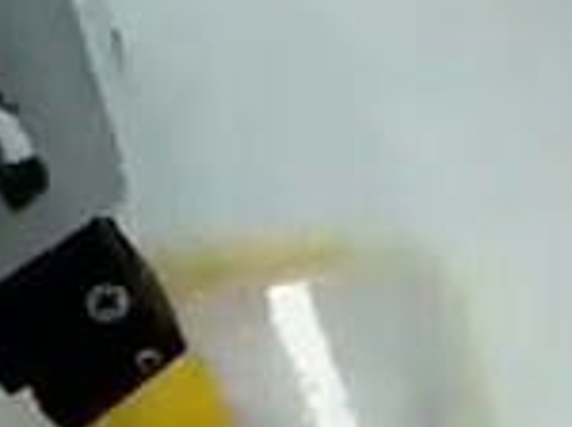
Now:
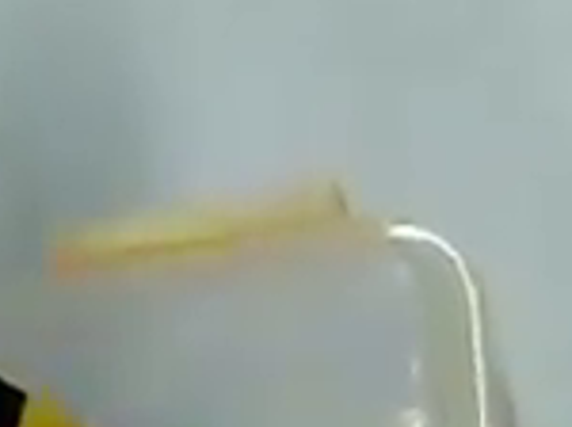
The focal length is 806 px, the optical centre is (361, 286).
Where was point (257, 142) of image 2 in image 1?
[221, 207]
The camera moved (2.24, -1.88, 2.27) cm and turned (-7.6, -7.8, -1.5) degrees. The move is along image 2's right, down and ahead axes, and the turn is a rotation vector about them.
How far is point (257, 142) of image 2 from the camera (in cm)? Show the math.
Same point in image 1: (221, 207)
Lens distortion: small
Without the rotation = (221, 207) rotated by (7.6, 7.8, 1.5) degrees = (334, 96)
Parallax in x = 334 - 257 = 77 px
Pixels from centre = 334 - 361 = -27 px
Depth = (focal length · move right - pixels from centre · move ahead) / parallax = (806 · 2.24 - (-27) · 2.27) / 77 = (1805.44 - (-61.29)) / 77 = 1866.73 / 77 = 24.2 cm
